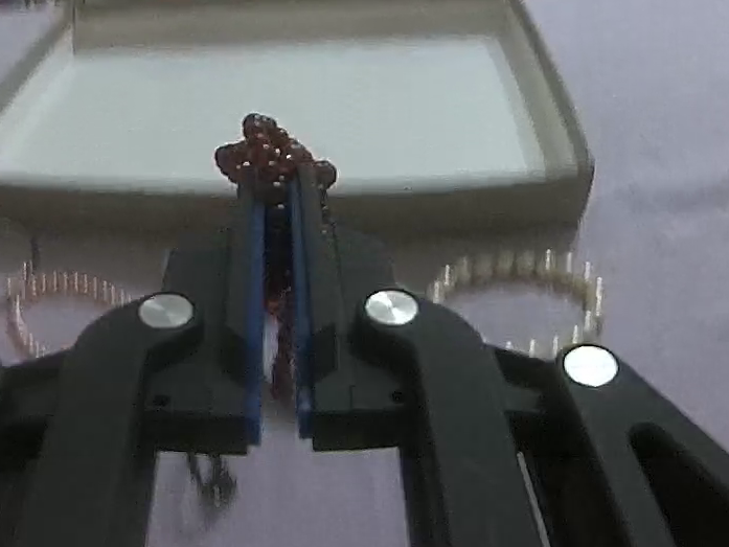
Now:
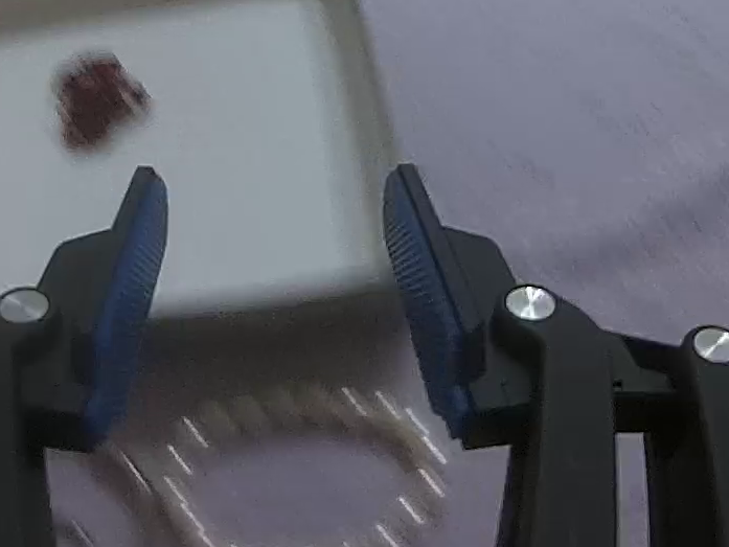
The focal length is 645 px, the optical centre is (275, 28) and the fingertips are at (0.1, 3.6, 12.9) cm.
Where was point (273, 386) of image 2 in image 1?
[499, 250]
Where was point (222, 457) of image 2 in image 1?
[459, 293]
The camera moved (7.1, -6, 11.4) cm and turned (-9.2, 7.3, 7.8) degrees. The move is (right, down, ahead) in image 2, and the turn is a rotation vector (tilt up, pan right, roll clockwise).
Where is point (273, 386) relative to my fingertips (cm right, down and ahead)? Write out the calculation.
Match in image 1: (499, 250)
Lens distortion: significant, but it mostly cancels in the depth
Without the rotation = (499, 250) rotated by (9.2, -7.3, -7.8) degrees = (423, 109)
Shift in y = 109 - 386 = -277 px
Pixels from centre = 109 - 28 = 81 px
Depth = (focal length * move down - pixels from centre * move ahead) / shift = (645 * (-6) - 81 * 11.4) / (-277) = (-3870 - 923.4) / (-277) = -4793.4 / (-277) = 17.3 cm
Right of the camera ~ -0.1 cm
Down from the camera ~ 10.8 cm
Offset = (right, down, depth) - fingertips = (-0.1, 10.8, 17.3) - (0.1, 3.6, 12.9) = (-0.2, 7.2, 4.4) cm
If I closed now, would that point be between the fingertips? no
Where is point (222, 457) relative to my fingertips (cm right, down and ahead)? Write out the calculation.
Match in image 1: (459, 293)
Lens distortion: too large to triangulate
Depth by eye ~ 15.1 cm
Right of the camera ~ -1.5 cm
Down from the camera ~ 12.0 cm
Offset = (right, down, depth) - fingertips = (-1.5, 12.0, 15.1) - (0.1, 3.6, 12.9) = (-1.6, 8.4, 2.2) cm
If I closed now, would that point be between the fingertips? no
